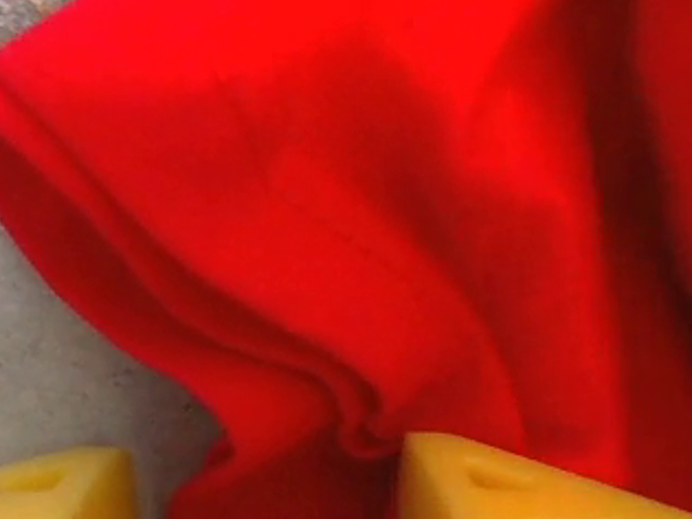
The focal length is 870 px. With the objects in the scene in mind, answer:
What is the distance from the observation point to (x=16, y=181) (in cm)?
7.5

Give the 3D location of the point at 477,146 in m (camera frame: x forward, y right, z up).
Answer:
(0.092, 0.014, 0.012)

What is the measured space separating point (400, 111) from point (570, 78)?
0.025 m

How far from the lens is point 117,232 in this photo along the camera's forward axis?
0.245 feet

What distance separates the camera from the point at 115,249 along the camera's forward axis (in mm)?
75

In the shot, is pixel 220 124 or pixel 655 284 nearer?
pixel 220 124

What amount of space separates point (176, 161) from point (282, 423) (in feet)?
0.095

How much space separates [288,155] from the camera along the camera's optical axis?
0.083m

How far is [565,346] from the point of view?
0.099m

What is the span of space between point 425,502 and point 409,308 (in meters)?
0.018

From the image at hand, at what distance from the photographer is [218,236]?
0.258 feet

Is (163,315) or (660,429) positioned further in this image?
(660,429)

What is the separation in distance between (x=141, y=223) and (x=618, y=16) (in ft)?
0.212

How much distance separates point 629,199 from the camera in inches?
4.21

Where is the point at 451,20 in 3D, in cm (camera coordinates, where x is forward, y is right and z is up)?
(9.1, 1.1, 2.5)

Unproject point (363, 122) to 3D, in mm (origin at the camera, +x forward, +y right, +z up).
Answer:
(87, 2, 14)

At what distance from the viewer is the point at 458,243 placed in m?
0.094

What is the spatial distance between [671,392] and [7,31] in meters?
0.085

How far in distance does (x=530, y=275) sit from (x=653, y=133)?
2.5cm

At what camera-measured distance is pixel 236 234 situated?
80mm

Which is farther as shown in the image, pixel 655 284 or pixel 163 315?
pixel 655 284
